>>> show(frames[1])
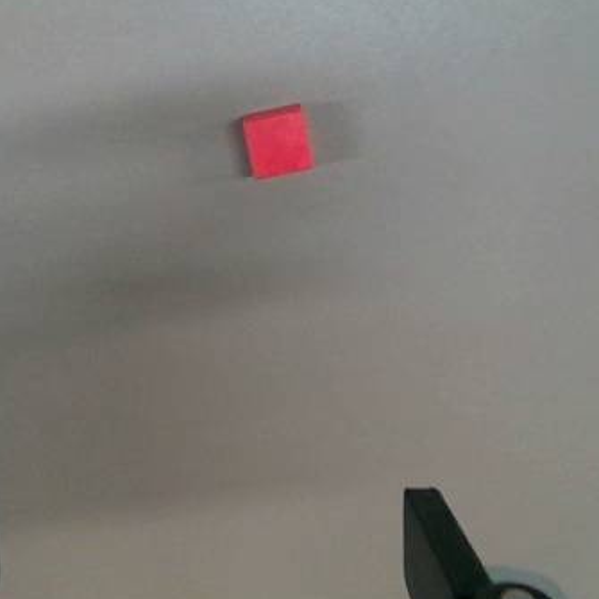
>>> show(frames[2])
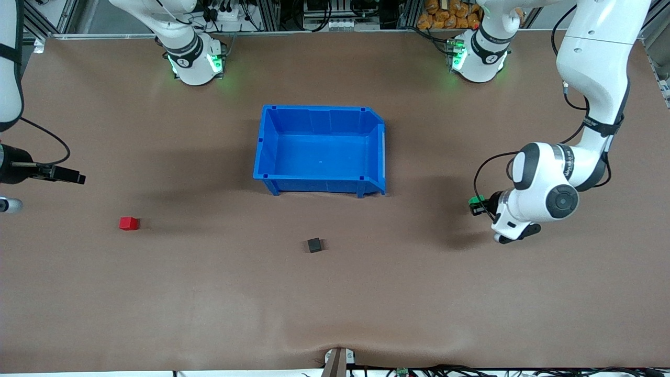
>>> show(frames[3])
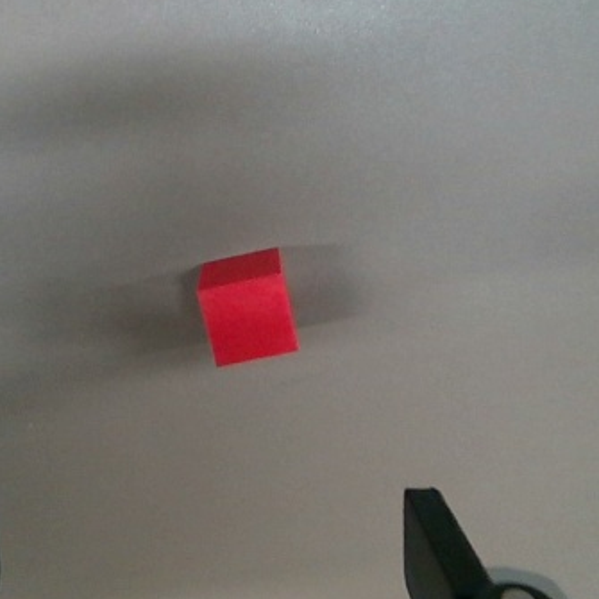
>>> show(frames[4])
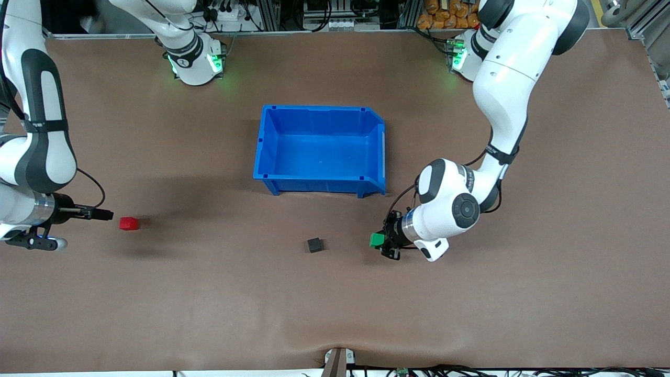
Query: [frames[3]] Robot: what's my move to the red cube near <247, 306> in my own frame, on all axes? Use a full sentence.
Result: To land the fingertips on the red cube near <247, 306>, translate the gripper 0.012 m to the right, 0.024 m up and 0.119 m forward.
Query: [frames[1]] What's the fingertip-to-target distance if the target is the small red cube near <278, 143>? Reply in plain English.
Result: Distance from the fingertips to the small red cube near <278, 143>: 0.269 m.
